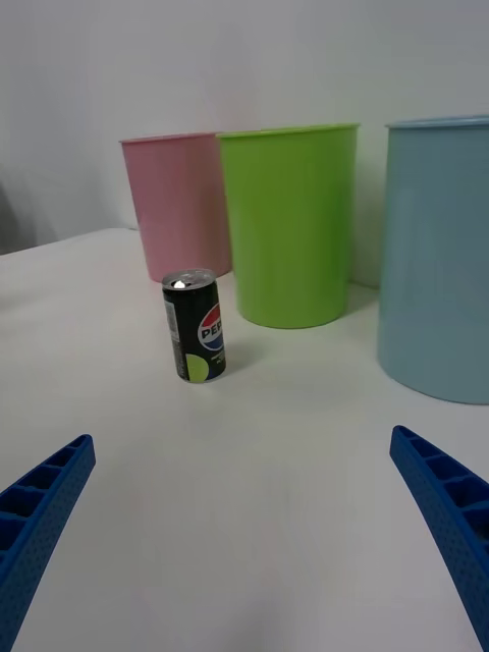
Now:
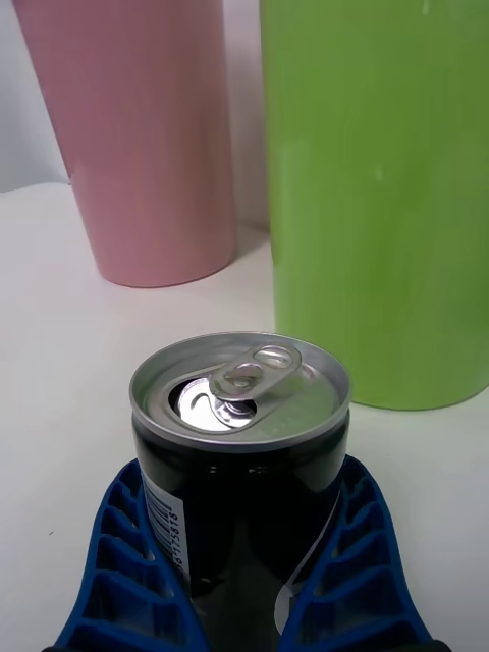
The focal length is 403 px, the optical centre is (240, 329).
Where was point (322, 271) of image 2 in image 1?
[246, 262]
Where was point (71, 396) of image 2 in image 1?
[135, 324]
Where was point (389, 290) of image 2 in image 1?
[270, 269]
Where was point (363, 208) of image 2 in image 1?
[256, 235]
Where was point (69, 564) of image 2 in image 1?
[135, 366]
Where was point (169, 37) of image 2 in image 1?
[193, 158]
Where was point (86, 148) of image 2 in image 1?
[149, 208]
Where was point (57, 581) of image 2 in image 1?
[131, 369]
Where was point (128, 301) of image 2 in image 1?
hidden
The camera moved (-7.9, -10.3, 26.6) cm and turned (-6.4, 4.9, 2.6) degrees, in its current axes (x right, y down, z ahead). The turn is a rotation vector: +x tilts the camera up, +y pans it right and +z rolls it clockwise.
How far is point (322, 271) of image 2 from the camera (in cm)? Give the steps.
In image 1: (246, 262)
Lens distortion: small
Without the rotation = (246, 262) rotated by (6.4, -4.9, -2.6) degrees = (207, 215)
Parallax in x = 207 - 322 = -115 px
Pixels from centre = 207 - 240 = -33 px
Depth = (focal length * move right - pixels from centre * move ahead) / parallax = (403 * (-7.9) - (-33) * 26.6) / (-115) = (-3183.7 - (-877.8)) / (-115) = -2305.9 / (-115) = 20.1 cm
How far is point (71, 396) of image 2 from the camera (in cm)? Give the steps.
In image 1: (135, 324)
Lens distortion: small
Without the rotation = (135, 324) rotated by (6.4, -4.9, -2.6) degrees = (95, 284)
Parallax in y = 284 - 396 = -112 px
Pixels from centre = 284 - 329 = -45 px
Depth = (focal length * move down - pixels from centre * move ahead) / parallax = (403 * (-10.3) - (-45) * 26.6) / (-112) = (-4150.9 - (-1197)) / (-112) = -2953.9 / (-112) = 26.4 cm
